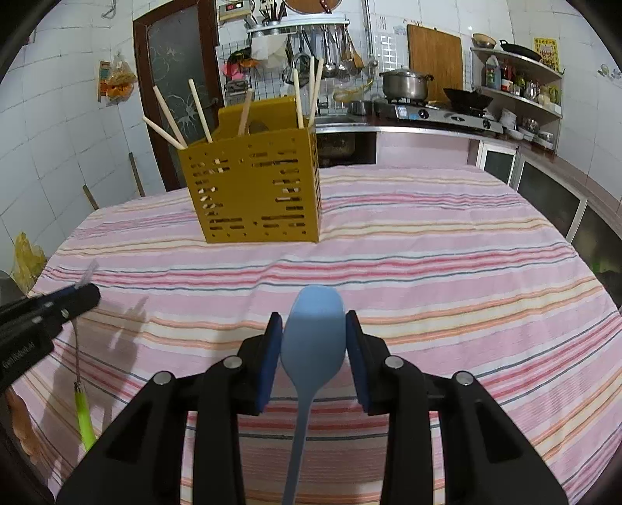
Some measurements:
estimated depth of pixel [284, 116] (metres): 0.26
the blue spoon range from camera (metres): 0.11
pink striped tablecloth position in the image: [428, 253]
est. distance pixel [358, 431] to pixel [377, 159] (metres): 1.06
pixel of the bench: no bench in view
